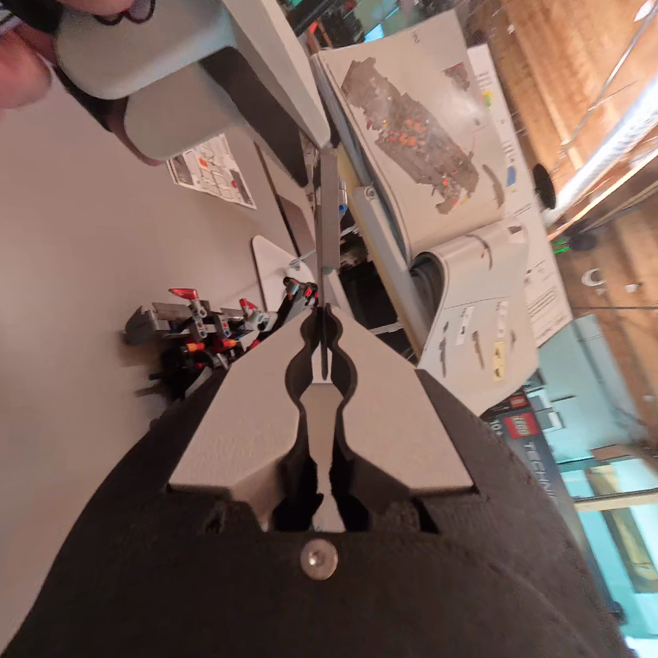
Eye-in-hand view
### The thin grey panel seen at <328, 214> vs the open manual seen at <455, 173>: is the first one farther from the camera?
No

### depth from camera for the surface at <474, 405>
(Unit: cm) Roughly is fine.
46 cm

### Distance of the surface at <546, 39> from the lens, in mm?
4764 mm

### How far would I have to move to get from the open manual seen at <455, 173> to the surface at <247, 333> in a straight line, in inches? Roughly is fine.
12 in

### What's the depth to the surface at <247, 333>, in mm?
334 mm

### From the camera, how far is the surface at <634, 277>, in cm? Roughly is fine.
503 cm

